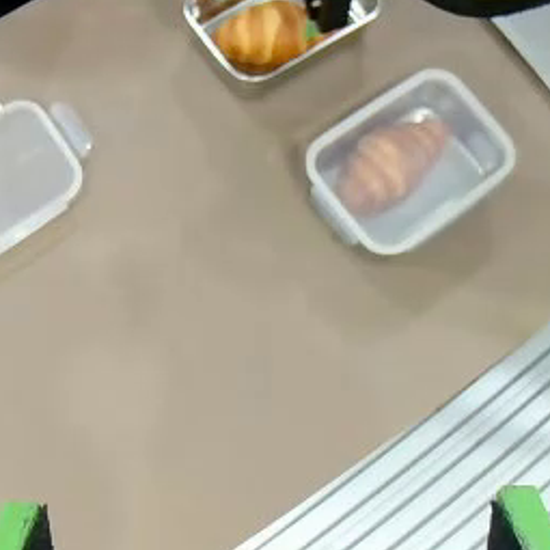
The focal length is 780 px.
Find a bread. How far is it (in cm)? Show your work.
Location: (389, 162)
Edges: (365, 135), (416, 187)
Apparent size = √((416 - 365)² + (187 - 135)²) = 73 px
Actual size ≈ 7.3 cm
Distance = focal length · actual size / apparent size = 780 · 7.3 / 73 = 78.0 cm
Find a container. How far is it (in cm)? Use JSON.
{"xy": [475, 162], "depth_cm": 78.1}
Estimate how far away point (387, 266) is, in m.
0.754
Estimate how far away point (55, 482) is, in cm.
68.1
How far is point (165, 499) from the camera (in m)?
0.686
